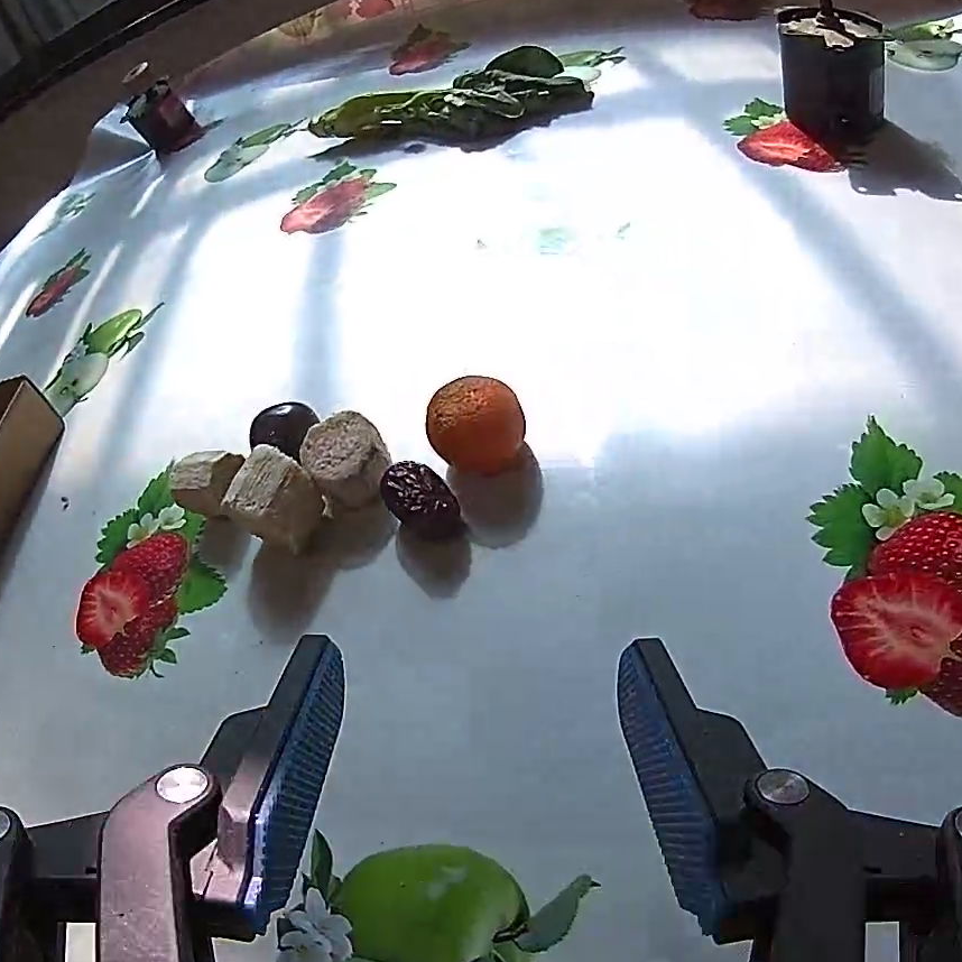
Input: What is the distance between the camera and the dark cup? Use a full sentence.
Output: The depth of the dark cup is 0.269 m.
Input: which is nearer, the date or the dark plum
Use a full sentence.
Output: Checking the date against the dark plum, the one with less depth is the date.
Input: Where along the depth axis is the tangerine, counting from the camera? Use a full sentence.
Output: The z-distance from the camera to the tangerine is 0.207 m.
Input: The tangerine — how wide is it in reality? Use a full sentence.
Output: Edge to edge, the tangerine spans 0.031 m.
